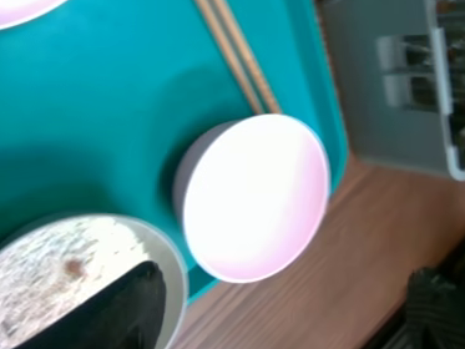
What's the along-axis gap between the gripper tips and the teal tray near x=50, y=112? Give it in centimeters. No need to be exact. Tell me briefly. Approximately 15 centimetres.
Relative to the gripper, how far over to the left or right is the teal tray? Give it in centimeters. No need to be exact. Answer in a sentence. My estimate is 14 centimetres to the left.
